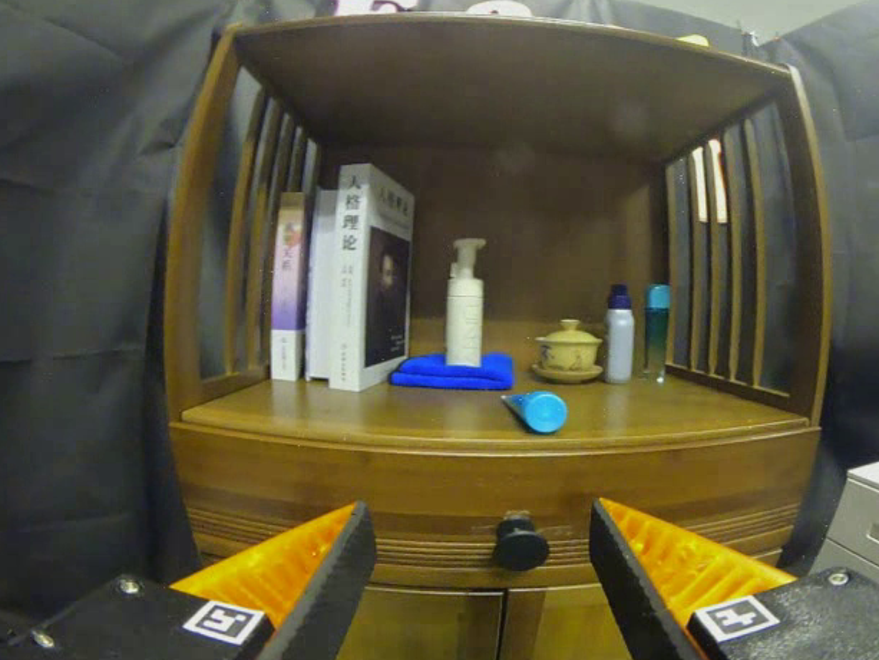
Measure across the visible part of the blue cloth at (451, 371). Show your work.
Physical size ≈ 13.8 cm
Edge pixels: (395, 371), (514, 371)
Apparent size = 514 - 395 = 119 px
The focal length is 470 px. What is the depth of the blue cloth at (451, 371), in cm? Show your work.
Distance = focal length · physical size / apparent size = 470 · 13.8 / 119 = 54.5 cm
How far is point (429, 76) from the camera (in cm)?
42.4
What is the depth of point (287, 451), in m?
0.320
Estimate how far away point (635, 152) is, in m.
0.625
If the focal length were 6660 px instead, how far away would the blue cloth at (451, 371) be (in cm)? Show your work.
Distance = focal length · physical size / apparent size = 6660 · 13.8 / 119 = 772.3 cm
